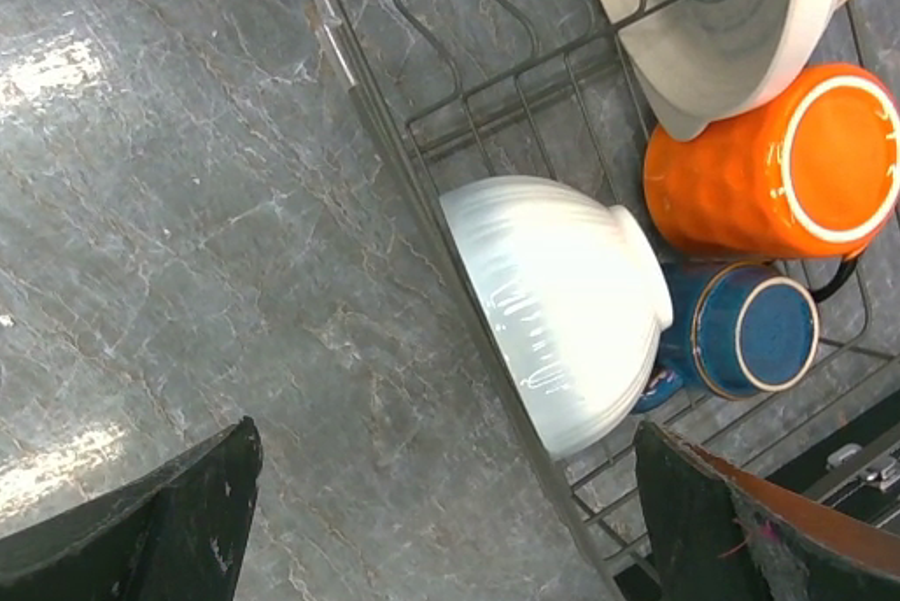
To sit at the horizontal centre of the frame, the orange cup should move left.
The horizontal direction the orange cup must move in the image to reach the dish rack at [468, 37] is left.
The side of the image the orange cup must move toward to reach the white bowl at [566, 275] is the left.
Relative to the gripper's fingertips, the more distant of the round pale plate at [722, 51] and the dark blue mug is the round pale plate.
